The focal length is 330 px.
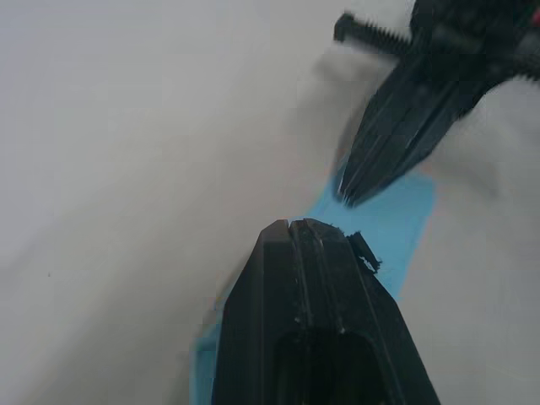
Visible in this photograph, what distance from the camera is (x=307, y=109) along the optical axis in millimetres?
155

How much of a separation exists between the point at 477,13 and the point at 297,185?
0.291 ft

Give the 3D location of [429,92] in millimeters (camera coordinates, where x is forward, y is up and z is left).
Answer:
(125, 42, -60)

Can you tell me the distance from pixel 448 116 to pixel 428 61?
0.024 metres

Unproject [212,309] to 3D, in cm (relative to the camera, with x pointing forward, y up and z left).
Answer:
(10.1, -3.3, 1.8)

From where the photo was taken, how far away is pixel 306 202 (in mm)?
127

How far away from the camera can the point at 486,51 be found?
12.0cm

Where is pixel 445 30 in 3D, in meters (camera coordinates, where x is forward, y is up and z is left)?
(0.123, 0.064, -0.065)

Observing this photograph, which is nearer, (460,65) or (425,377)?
(425,377)

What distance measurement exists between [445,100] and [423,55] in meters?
0.022

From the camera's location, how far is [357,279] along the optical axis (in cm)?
6.3

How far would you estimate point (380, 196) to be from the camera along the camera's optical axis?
0.434 feet

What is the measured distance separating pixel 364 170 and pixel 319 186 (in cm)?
1.9

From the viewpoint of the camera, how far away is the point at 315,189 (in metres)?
0.131

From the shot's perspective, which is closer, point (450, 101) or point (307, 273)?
point (307, 273)

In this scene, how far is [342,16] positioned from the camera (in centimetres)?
15.1

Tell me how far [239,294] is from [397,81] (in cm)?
10.9

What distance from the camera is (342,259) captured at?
6.7 centimetres

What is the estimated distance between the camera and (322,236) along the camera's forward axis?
7.3 cm
